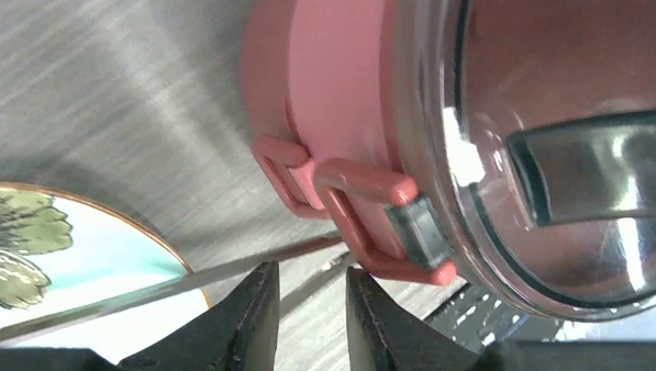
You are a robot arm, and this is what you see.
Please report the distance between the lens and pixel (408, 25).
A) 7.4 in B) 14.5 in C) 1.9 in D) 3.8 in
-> D
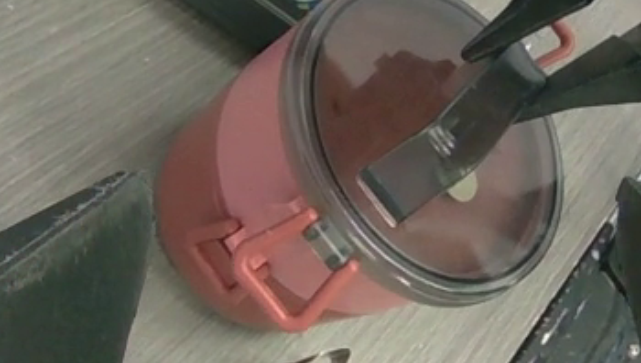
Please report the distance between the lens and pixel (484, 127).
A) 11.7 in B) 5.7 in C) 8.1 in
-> A
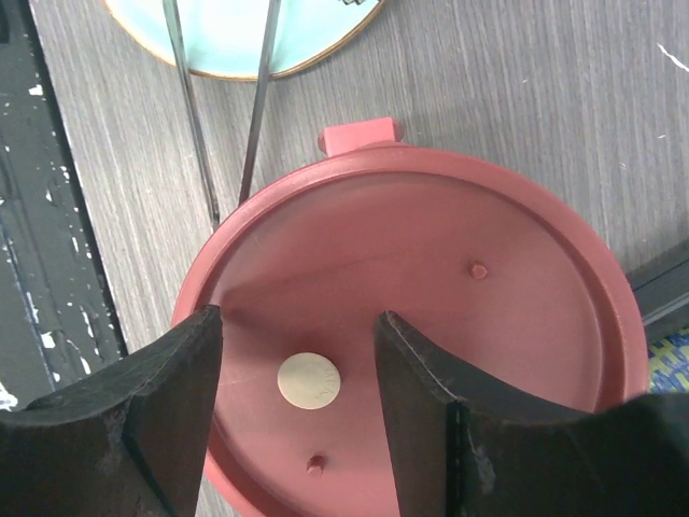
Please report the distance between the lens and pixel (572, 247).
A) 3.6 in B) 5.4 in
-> B
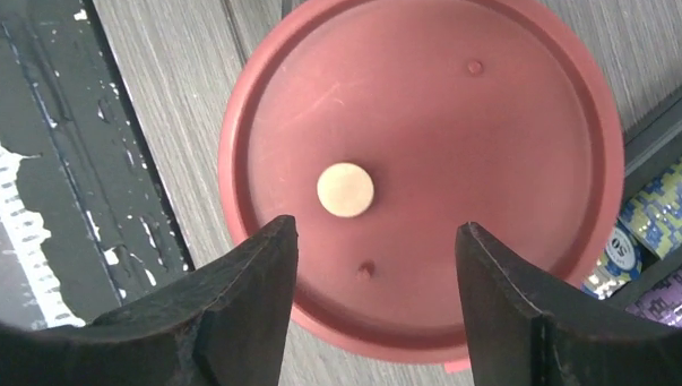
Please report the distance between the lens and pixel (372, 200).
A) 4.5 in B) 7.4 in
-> B
